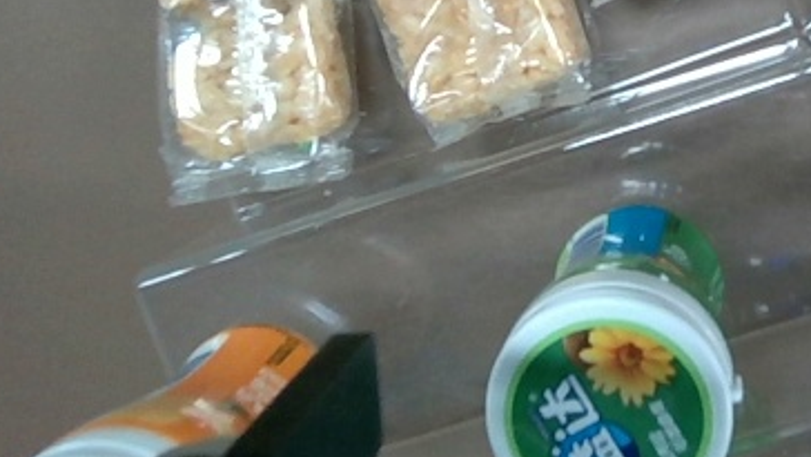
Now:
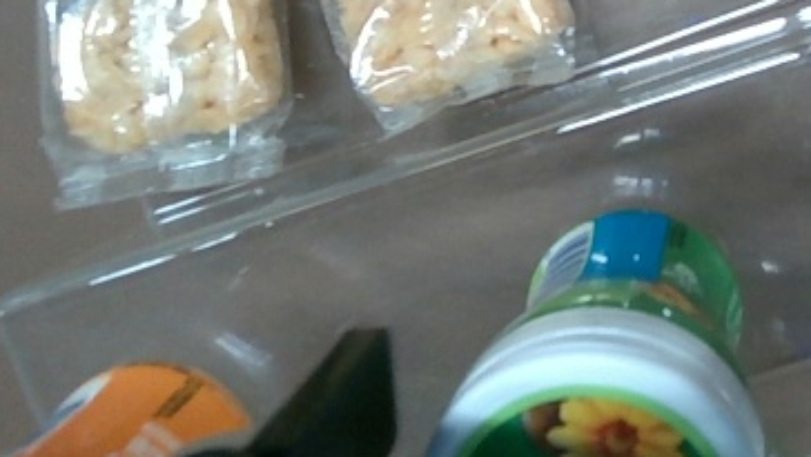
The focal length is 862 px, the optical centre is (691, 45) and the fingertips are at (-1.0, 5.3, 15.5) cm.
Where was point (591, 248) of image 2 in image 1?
[606, 233]
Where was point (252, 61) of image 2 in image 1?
[330, 85]
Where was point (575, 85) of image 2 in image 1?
[590, 106]
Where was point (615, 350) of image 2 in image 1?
[626, 296]
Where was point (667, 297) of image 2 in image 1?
[664, 266]
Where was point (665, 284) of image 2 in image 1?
[662, 258]
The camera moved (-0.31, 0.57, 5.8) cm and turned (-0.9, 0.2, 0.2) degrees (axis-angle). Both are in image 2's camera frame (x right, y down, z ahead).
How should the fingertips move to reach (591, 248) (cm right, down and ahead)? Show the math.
Match in image 1: (606, 233)
Lens distortion: small
Without the rotation = (606, 233) rotated by (0.9, -0.2, -0.2) degrees = (604, 219)
Shift in y = 219 - 248 = -29 px
Pixels from centre = 219 - 45 = 174 px
Depth = (focal length * move down - pixels from centre * move ahead) / shift = (862 * 0.57 - 174 * 5.8) / (-29) = (491.34 - 1009.2) / (-29) = -517.86 / (-29) = 17.9 cm
Right of the camera = (x - centre x) * depth / focal length = (591 - 691) * 17.9 / 862 = -2.1 cm
Down from the camera = (y - centre y) * depth / focal length = (248 - 45) * 17.9 / 862 = 4.2 cm
Offset = (right, down, depth) - fingertips = (-2.1, 4.2, 17.9) - (-1.0, 5.3, 15.5) = (-1.1, -1.1, 2.4) cm
Would closing now pinch that exact spot? no
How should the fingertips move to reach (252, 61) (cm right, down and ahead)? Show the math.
Match in image 1: (330, 85)
Lens distortion: small
Without the rotation = (330, 85) rotated by (0.9, -0.2, -0.2) degrees = (327, 73)
Shift in x = 327 - 252 = 75 px
Pixels from centre = 327 - 691 = -364 px
Depth = (focal length * move right - pixels from centre * move ahead) / shift = (862 * (-0.31) - (-364) * 5.8) / 75 = (-267.22 - (-2111.2)) / 75 = 1843.98 / 75 = 24.6 cm
Right of the camera = (x - centre x) * depth / focal length = (252 - 691) * 24.6 / 862 = -12.5 cm
Down from the camera = (y - centre y) * depth / focal length = (61 - 45) * 24.6 / 862 = 0.5 cm
Offset = (right, down, depth) - fingertips = (-12.5, 0.5, 24.6) - (-1.0, 5.3, 15.5) = (-11.5, -4.8, 9.1) cm
Would closing now pinch that exact spot? no
